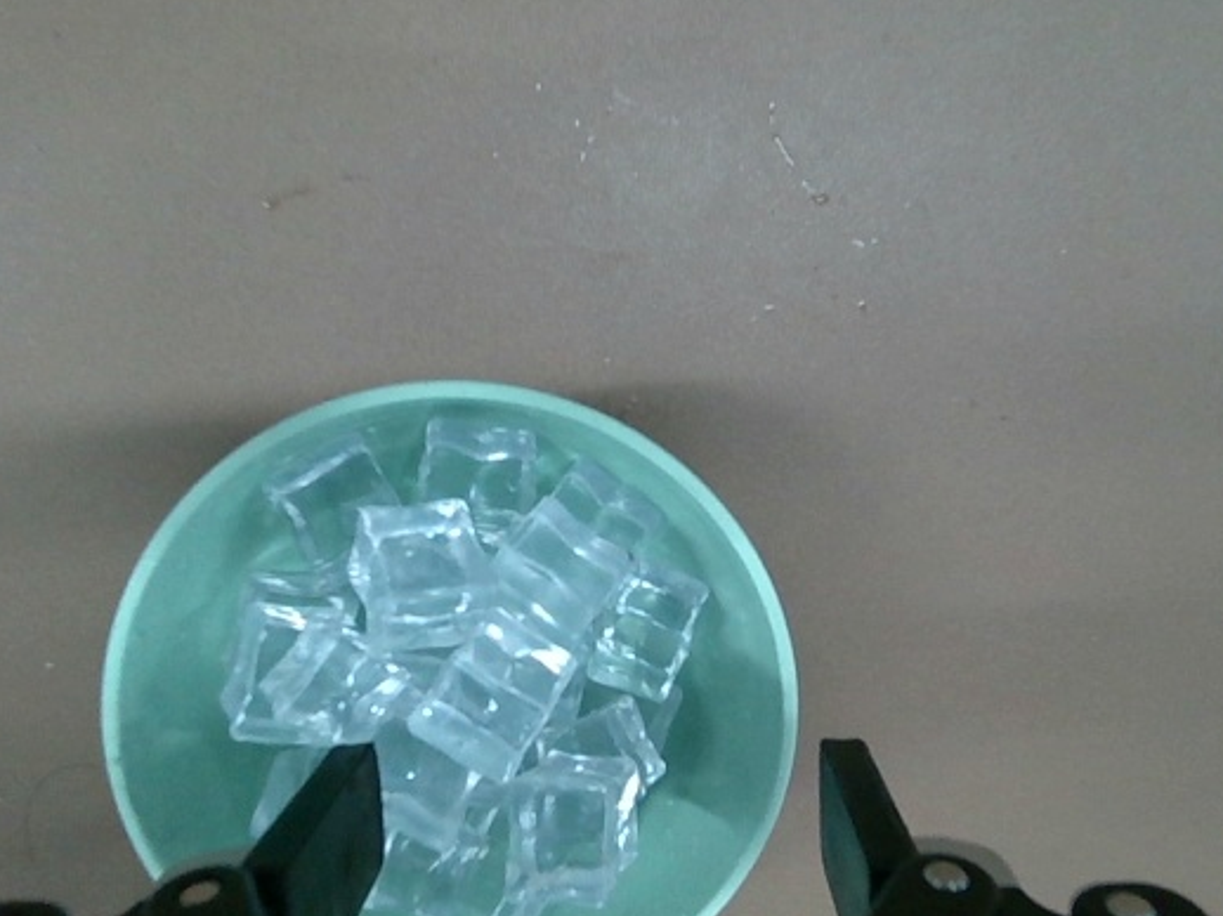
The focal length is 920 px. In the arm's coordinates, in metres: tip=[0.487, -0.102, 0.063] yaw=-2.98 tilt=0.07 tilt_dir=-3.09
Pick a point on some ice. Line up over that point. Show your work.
Ice: at (482, 466)
Going straight down, the gripper lands at: (597, 704)
Error right in the image ≈ -0.022 m
Error up in the image ≈ 0.051 m
Image right, in the arm's axes = (cos(yaw), sin(yaw)) = (cos(-2.98), sin(-2.98)) = (-0.987, -0.161)
Image up, in the arm's axes = (-sin(yaw), cos(yaw)) = (0.161, -0.987)
Move = error right × image right + error up × image up = -0.022 × (-0.987, -0.161) + 0.051 × (0.161, -0.987) = (0.030, -0.047) m
Target = tip + move = (0.487, -0.102) + (0.030, -0.047) = (0.517, -0.149) m
Distance to move = √(0.030² + (-0.047)²) = 0.056 m
Already lined up (within 0.02 m)? 0.056 ≥ 0.02, so no
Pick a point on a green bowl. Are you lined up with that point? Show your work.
Green bowl: at (185, 780)
Going straight down, the gripper lands at: (597, 704)
Error right in the image ≈ -0.083 m
Error up in the image ≈ -0.011 m
Image right, in the arm's axes = (cos(yaw), sin(yaw)) = (cos(-2.98), sin(-2.98)) = (-0.987, -0.161)
Image up, in the arm's axes = (-sin(yaw), cos(yaw)) = (0.161, -0.987)
Move = error right × image right + error up × image up = -0.083 × (-0.987, -0.161) + (-0.011) × (0.161, -0.987) = (0.080, 0.024) m
Target = tip + move = (0.487, -0.102) + (0.080, 0.024) = (0.567, -0.078) m
Distance to move = √(0.080² + 0.024²) = 0.084 m
Lined up (within 0.02 m)? 0.084 ≥ 0.02, so no
